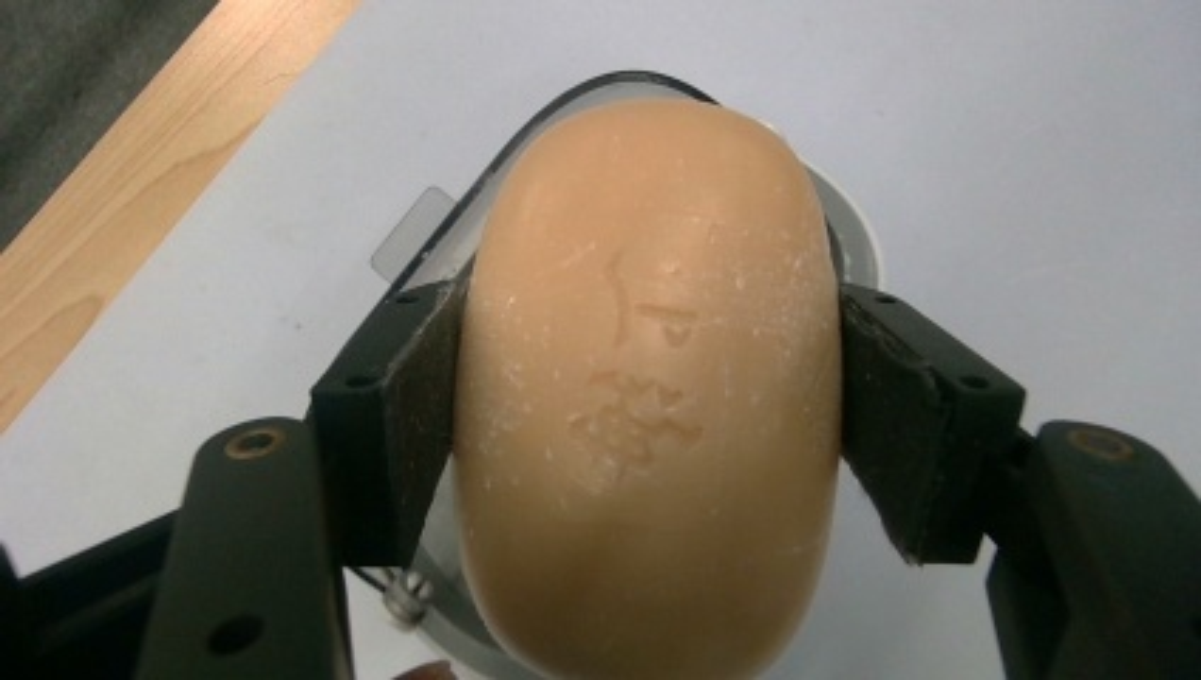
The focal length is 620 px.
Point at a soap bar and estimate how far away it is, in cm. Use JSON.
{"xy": [647, 395], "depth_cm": 7.9}
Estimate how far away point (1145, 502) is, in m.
0.06
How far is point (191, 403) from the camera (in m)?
0.19
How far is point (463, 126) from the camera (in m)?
0.19
